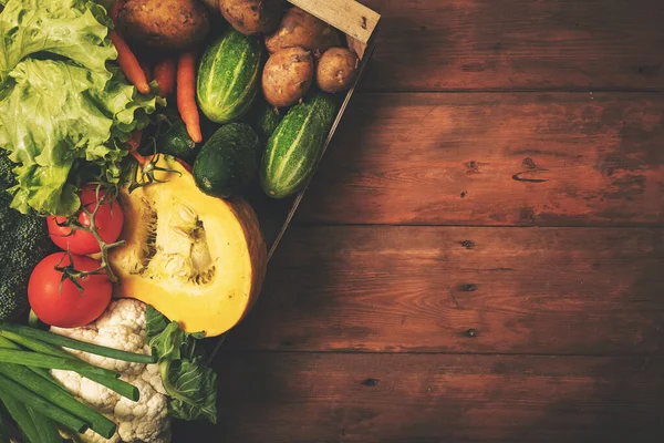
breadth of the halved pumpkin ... 14 cm
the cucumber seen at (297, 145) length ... 10 cm
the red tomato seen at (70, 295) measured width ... 7 cm
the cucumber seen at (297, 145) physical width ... 4 cm
